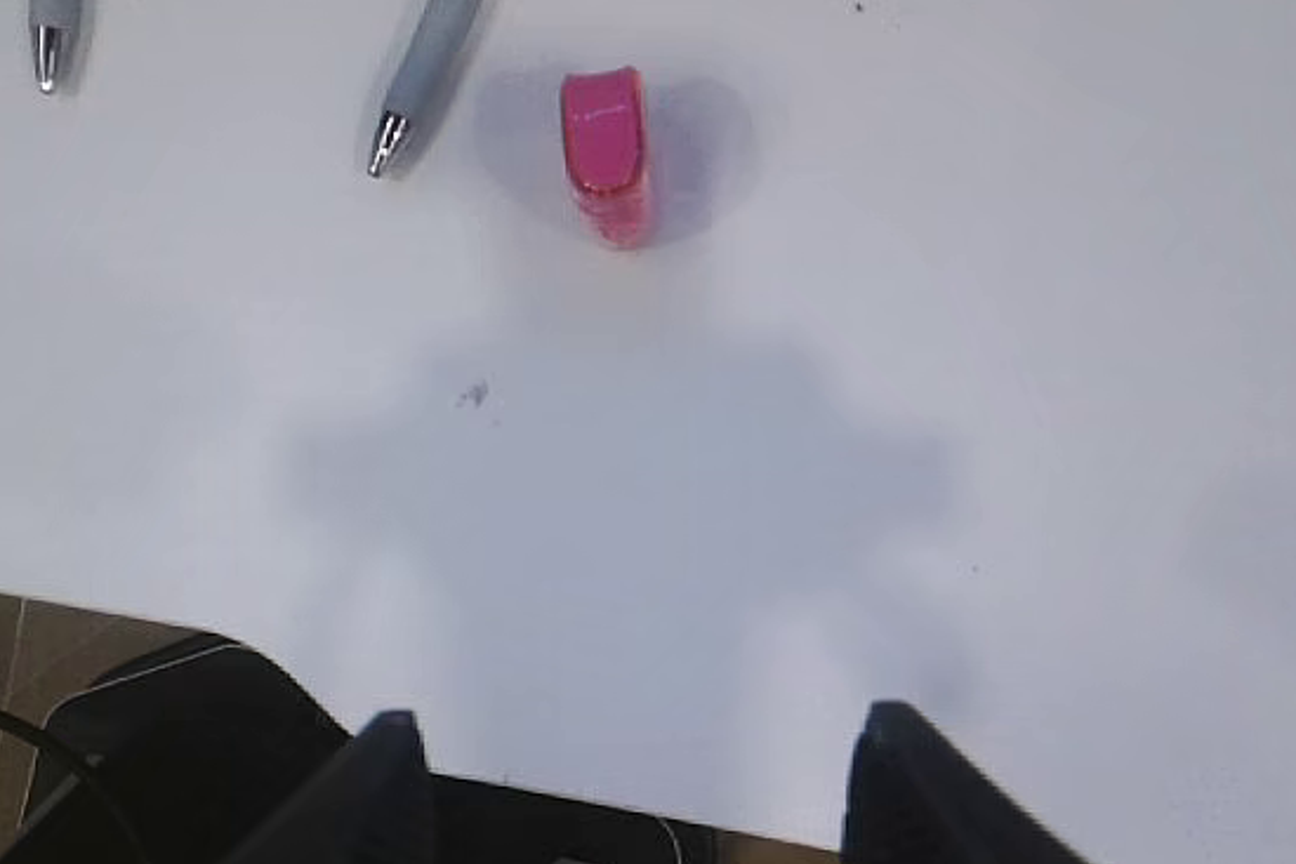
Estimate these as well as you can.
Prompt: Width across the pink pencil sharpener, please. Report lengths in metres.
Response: 0.019 meters.

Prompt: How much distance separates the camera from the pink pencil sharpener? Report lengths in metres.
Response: 0.263 meters.

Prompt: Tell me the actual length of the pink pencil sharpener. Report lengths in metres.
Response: 0.041 meters.

